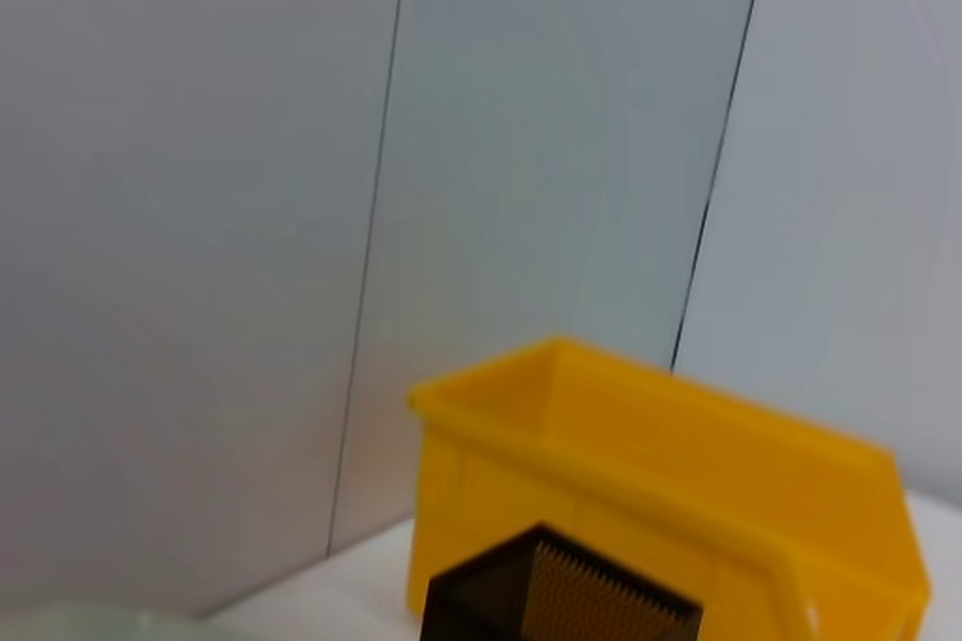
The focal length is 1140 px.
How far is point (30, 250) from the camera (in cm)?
41.8
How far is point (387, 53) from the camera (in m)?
0.540
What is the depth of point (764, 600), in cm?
44.6
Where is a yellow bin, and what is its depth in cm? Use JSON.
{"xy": [782, 555], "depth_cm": 43.4}
